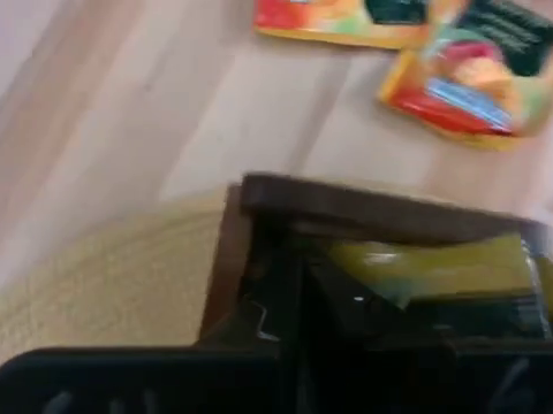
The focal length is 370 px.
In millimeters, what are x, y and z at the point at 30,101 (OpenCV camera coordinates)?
(-99, -43, 148)

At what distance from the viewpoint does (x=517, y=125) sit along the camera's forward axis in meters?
0.153

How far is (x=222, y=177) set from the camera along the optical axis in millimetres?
147

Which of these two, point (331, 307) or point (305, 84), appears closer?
point (331, 307)

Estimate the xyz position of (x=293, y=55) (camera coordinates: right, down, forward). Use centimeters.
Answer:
(0.7, -6.4, 15.7)

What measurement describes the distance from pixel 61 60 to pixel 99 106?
2.7 centimetres

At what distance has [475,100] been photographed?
0.154m

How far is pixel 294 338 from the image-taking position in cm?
6.3

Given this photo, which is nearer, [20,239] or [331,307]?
[331,307]

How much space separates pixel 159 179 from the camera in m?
0.145

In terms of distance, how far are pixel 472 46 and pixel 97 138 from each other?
0.530 feet

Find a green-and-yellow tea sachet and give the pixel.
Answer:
(427,270)

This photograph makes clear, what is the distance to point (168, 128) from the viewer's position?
0.149 meters

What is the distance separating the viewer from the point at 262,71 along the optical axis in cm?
15.5

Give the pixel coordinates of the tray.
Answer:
(365,213)

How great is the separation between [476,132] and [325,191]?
3.03 inches

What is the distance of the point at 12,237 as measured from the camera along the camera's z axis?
139mm

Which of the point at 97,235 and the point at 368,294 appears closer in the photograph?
the point at 368,294

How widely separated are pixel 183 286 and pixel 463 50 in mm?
152
